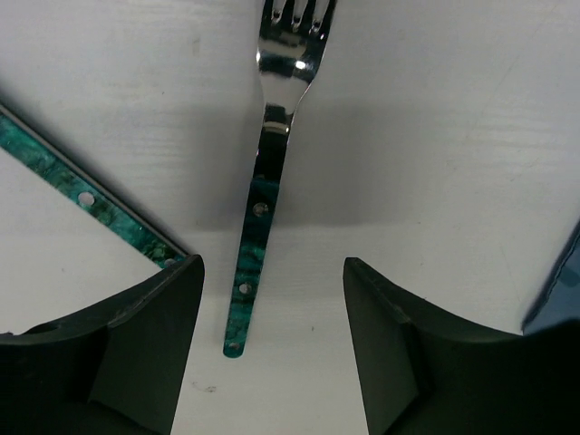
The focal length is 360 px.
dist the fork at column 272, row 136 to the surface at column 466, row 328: 9.5 cm
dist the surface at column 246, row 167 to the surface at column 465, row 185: 9.8 cm
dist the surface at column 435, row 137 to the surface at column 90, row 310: 13.7 cm
